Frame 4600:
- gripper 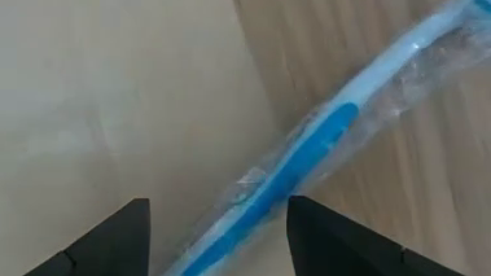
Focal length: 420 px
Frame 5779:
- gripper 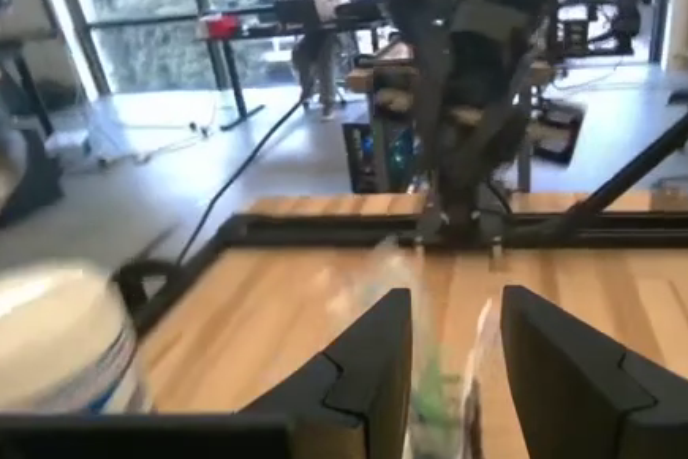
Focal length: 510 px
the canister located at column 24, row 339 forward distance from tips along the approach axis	12.9 cm.
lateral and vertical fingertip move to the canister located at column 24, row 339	21.4 cm to the left; 9.5 cm down.
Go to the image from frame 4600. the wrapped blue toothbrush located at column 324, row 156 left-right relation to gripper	Right.
